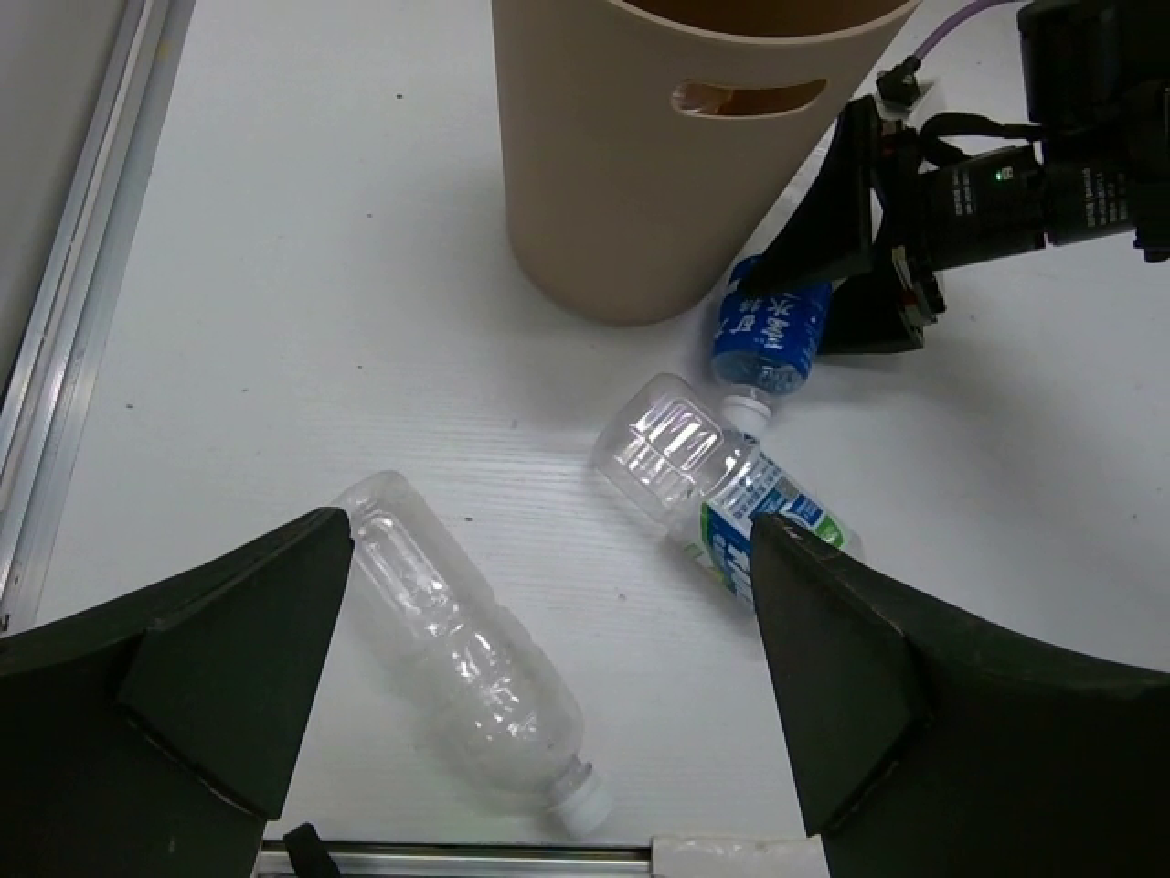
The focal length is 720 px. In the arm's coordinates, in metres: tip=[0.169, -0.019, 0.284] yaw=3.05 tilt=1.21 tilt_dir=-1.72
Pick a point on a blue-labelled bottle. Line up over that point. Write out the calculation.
Blue-labelled bottle: at (770, 337)
Where the gripper would land: (498, 628)
Offset right in the picture: about 0.151 m
Offset up in the picture: about 0.162 m
Picture right, in the arm's axes = (cos(yaw), sin(yaw)) = (cos(3.05), sin(3.05)) = (-0.996, 0.091)
Picture up, in the arm's axes = (-sin(yaw), cos(yaw)) = (-0.091, -0.996)
Move = offset right * picture right + offset up * picture up = 0.151 * (-0.996, 0.091) + 0.162 * (-0.091, -0.996) = (-0.165, -0.148) m
Target = tip + move = (0.169, -0.019) + (-0.165, -0.148) = (0.004, -0.167) m
Length of the move = sqrt((-0.165)^2 + (-0.148)^2) = 0.222 m
Already lined up (within 0.02 m)? 0.222 >= 0.02, so no
